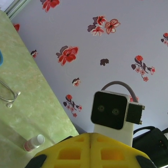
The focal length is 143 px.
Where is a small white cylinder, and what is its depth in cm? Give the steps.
Location: (33, 142)
Opposite edges: (24, 148), (43, 137)
Size in pixels = sqrt((43 - 24)**2 + (148 - 137)**2) = 22 px
True size ~ 5.6 cm
Distance from the camera = focal length * true size / size in pixels = 143 * 5.6 / 22 = 36.4 cm
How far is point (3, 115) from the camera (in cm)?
37.0
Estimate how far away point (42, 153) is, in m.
0.065
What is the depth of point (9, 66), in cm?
49.7
